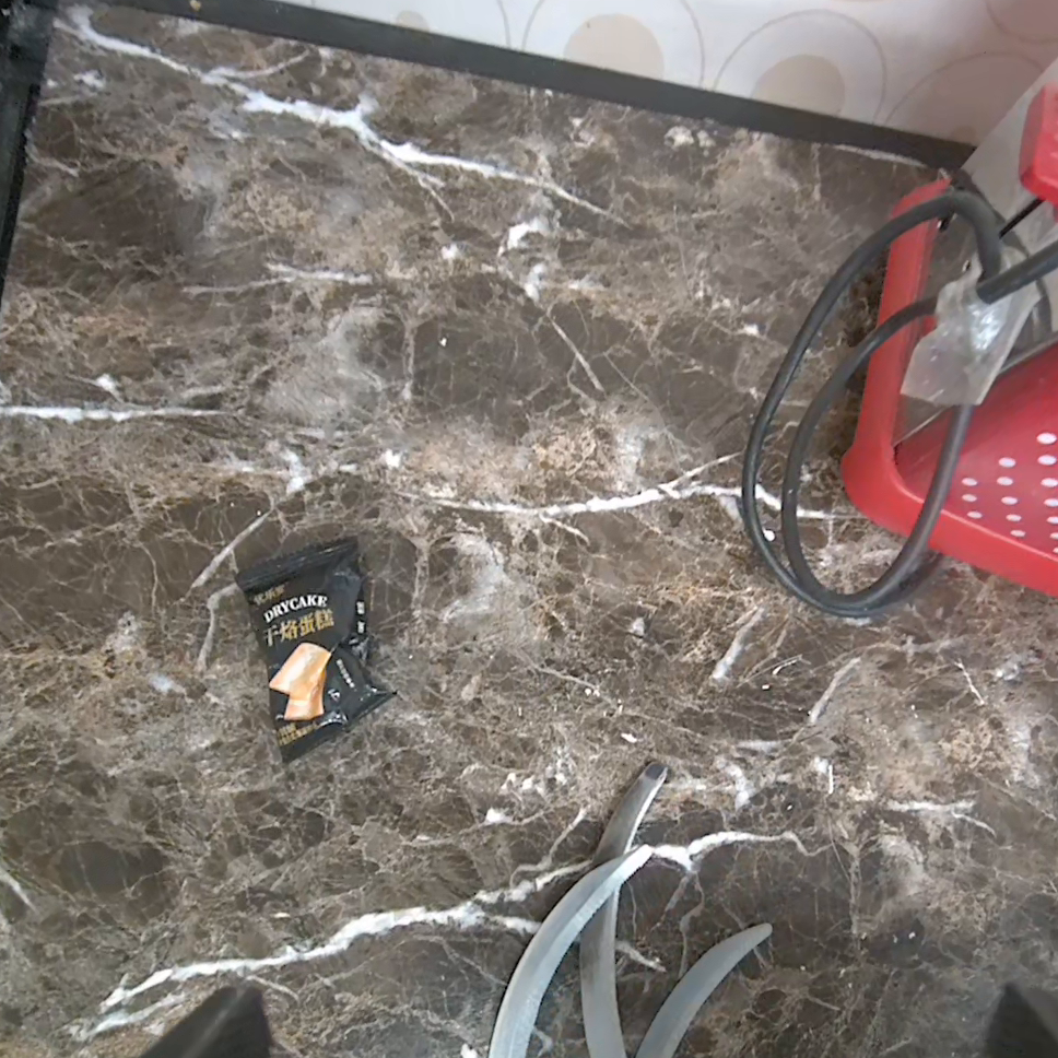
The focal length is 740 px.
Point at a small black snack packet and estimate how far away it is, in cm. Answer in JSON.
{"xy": [307, 601], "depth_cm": 31.1}
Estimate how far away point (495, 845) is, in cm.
33.0
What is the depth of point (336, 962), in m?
0.310
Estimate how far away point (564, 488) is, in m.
0.362
